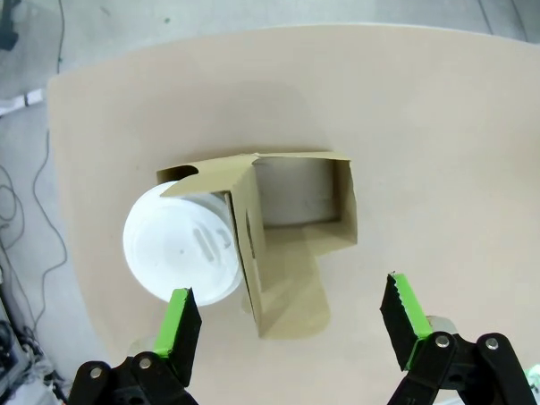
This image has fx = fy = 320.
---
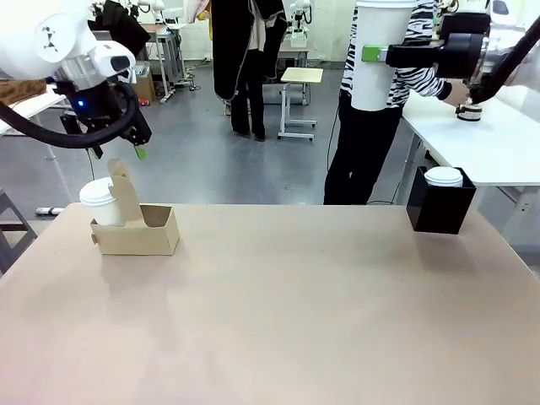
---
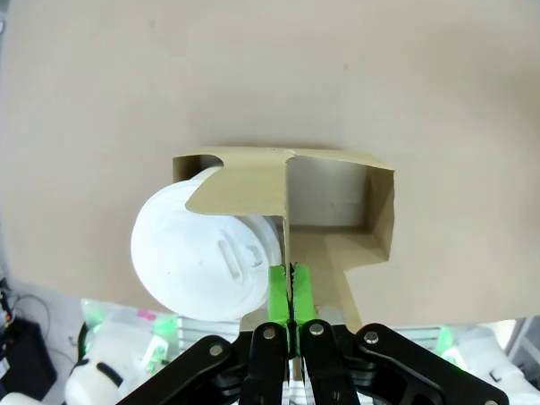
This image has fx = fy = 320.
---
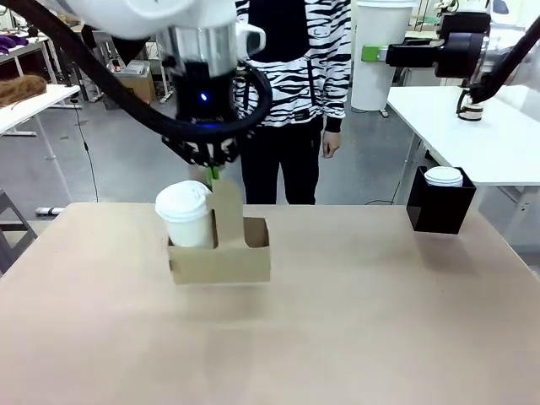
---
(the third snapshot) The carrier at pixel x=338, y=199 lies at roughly 41 centimetres from the camera.
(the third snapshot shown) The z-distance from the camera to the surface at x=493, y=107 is 39 centimetres.
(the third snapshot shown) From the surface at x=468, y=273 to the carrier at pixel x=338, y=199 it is 27 centimetres.
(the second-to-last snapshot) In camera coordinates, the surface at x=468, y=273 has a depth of 45 centimetres.
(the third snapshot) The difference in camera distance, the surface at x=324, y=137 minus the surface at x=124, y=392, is -6 centimetres.
